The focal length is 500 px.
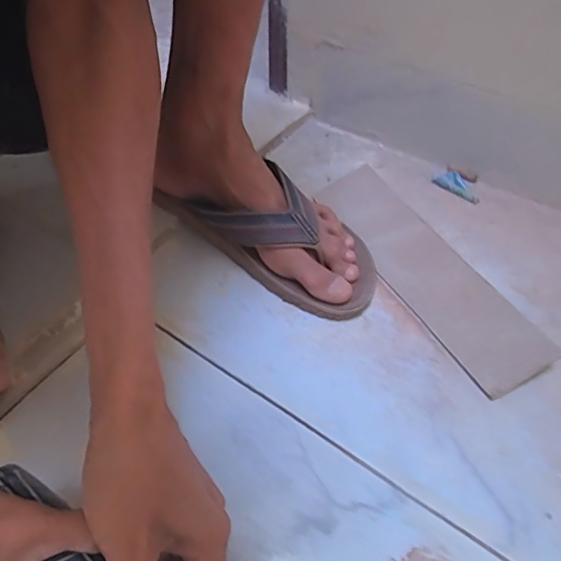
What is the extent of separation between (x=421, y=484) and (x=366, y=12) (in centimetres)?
46.6

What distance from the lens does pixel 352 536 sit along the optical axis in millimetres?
354

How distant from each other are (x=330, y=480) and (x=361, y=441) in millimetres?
40

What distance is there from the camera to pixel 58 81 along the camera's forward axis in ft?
0.980

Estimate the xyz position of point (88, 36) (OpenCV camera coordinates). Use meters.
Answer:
(-0.113, -0.143, 0.291)

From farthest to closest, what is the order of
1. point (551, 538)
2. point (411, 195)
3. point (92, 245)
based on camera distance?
point (411, 195) > point (551, 538) > point (92, 245)

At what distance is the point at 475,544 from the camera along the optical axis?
0.352 m

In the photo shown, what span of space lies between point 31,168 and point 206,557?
51.7 centimetres

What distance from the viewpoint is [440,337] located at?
0.454 metres

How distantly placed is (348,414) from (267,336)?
0.343 ft

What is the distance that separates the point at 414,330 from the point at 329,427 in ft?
0.411

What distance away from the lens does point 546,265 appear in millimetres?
513

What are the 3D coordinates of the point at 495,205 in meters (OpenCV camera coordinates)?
(0.237, -0.082, 0.562)

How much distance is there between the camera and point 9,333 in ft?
1.407

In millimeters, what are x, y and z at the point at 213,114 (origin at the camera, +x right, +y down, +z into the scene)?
(-58, -143, 431)

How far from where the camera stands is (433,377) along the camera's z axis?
428 mm

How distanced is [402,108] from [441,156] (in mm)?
72

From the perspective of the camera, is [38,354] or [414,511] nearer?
[414,511]

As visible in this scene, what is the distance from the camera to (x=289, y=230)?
0.455 meters

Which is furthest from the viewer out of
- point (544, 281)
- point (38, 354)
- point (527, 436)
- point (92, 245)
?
point (544, 281)

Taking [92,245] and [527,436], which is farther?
[527,436]

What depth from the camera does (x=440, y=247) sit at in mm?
503

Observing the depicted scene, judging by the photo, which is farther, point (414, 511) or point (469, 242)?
point (469, 242)
